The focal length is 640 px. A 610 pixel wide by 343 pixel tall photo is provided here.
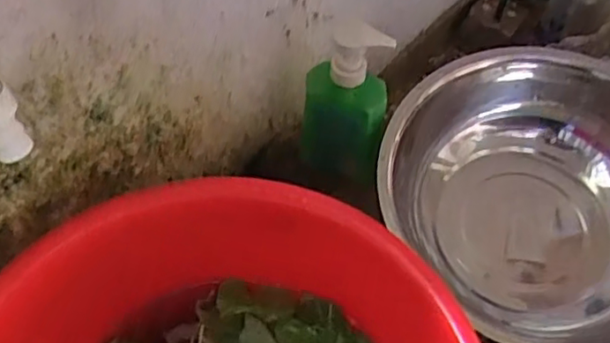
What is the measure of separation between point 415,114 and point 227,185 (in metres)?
0.28

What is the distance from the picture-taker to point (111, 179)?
0.57 m

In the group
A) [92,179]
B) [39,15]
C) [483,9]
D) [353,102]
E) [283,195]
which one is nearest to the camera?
[39,15]

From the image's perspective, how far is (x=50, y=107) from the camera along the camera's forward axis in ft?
1.50

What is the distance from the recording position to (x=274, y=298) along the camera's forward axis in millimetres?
569

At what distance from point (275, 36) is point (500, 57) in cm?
25.7

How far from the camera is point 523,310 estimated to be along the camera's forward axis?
0.67m

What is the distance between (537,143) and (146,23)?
0.45m

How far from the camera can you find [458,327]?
0.43 meters

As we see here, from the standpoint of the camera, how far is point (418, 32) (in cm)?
96.6

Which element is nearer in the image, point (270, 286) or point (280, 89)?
point (270, 286)

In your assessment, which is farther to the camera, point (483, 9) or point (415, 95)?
point (483, 9)

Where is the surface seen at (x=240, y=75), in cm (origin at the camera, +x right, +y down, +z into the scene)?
(-6.4, -9.6, 64.2)

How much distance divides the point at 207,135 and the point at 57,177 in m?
0.18

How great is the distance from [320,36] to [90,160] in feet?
0.99

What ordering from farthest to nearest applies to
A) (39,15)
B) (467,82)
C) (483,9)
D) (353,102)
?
(483,9)
(467,82)
(353,102)
(39,15)

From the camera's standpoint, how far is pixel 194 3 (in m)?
0.52

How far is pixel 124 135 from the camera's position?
1.801 ft

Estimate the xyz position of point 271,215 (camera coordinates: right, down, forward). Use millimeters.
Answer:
(-26, 34, 498)

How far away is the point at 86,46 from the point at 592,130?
0.47 m

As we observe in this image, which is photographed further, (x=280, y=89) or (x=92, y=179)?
(x=280, y=89)

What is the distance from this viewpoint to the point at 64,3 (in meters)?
0.41

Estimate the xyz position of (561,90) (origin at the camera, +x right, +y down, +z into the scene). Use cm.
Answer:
(28.3, -9.0, 70.7)
